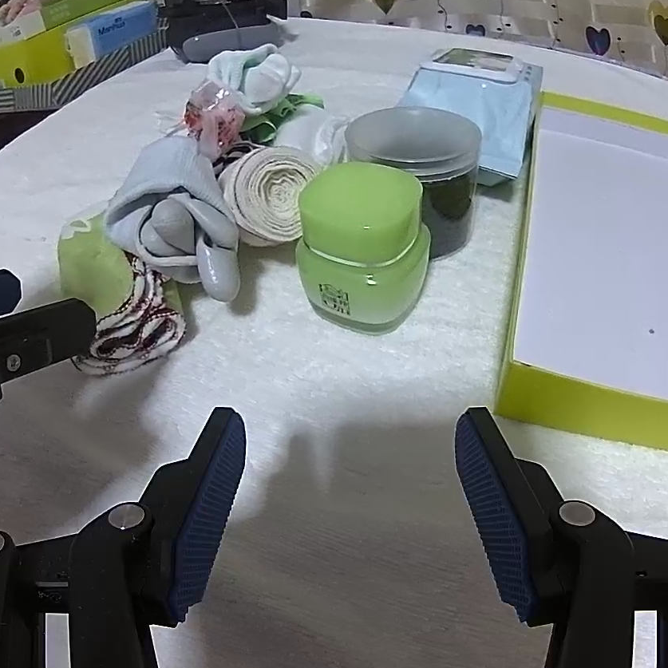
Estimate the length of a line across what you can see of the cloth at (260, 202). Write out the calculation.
Physical span ≈ 4.6 cm
Opposite edges: (249, 244), (276, 148)
Span in the image = √((276 - 249)² + (244 - 148)²) = 100 px
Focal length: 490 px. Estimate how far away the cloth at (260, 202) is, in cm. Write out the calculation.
Distance from the camera = focal length × physical span / span in the image = 490 × 4.6 / 100 = 22.5 cm
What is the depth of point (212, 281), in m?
0.20
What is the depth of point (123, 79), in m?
0.54
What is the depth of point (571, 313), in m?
0.21
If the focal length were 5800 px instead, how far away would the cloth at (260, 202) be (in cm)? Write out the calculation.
Distance from the camera = focal length × physical span / span in the image = 5800 × 4.6 / 100 = 266.8 cm
